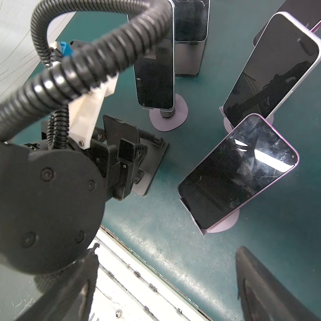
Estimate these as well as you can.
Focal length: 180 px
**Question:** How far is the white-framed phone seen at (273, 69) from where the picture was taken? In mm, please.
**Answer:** Looks like 213 mm.

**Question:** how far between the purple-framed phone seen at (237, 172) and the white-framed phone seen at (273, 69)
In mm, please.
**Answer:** About 121 mm apart.

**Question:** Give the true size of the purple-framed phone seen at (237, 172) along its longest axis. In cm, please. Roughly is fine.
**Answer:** It's about 15 cm long.

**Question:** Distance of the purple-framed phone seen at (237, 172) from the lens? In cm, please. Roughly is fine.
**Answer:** 21 cm, roughly.

